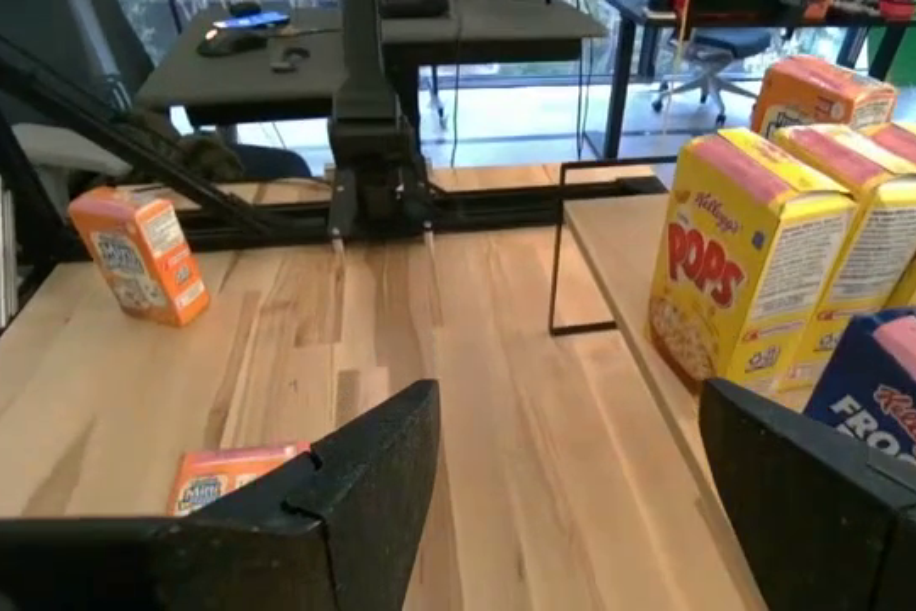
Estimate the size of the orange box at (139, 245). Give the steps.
True size ≈ 13.8 cm
Edge pixels: (108, 187), (182, 324)
Apparent size = sqrt((182 - 108)^2 + (324 - 187)^2) = 156 px
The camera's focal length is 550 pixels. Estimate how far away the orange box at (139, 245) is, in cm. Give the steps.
Depth = focal length * true size / apparent size = 550 * 13.8 / 156 = 48.7 cm
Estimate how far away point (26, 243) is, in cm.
58.9
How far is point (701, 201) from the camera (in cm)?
25.8
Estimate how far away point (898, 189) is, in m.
0.23
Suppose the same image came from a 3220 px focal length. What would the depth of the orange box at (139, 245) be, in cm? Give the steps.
Depth = focal length * true size / apparent size = 3220 * 13.8 / 156 = 284.8 cm
